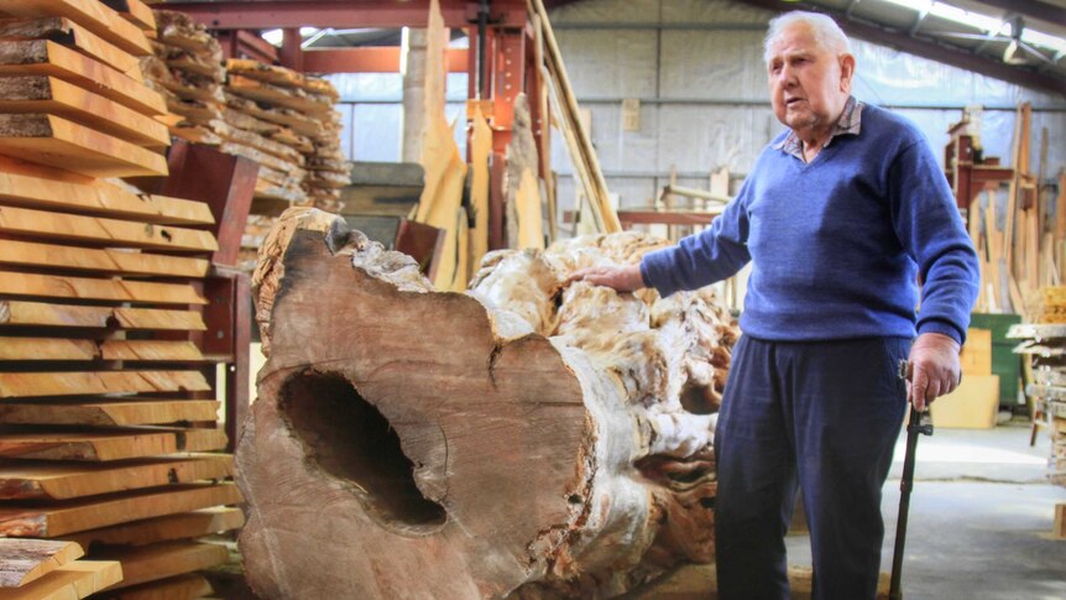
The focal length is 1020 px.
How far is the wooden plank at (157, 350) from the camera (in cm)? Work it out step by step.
Edge pixels: (98, 351), (201, 351)
True span ≈ 33.5 cm
Span in pixels = 201 − 98 = 103 px
Depth = focal length × true span / span in pixels = 1020 × 33.5 / 103 = 331.7 cm
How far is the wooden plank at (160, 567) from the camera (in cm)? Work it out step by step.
Edge pixels: (93, 556), (227, 550)
True span ≈ 39.2 cm
Span in pixels = √((227 − 93)² + (556 − 550)²) = 134 px
Depth = focal length × true span / span in pixels = 1020 × 39.2 / 134 = 298.4 cm
